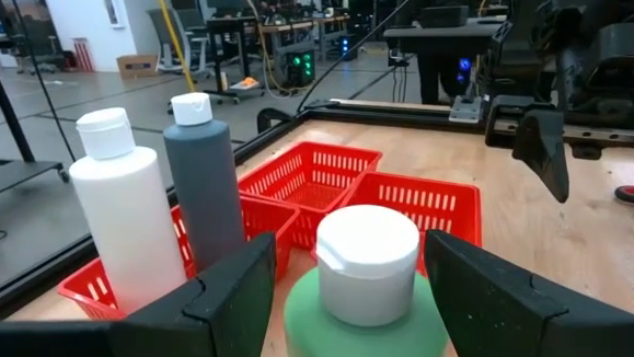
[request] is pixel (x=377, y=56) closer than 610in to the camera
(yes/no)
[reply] yes
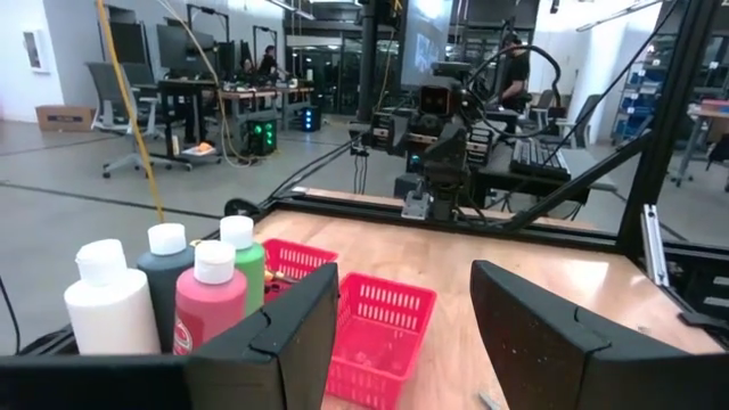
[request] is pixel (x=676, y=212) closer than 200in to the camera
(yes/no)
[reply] yes
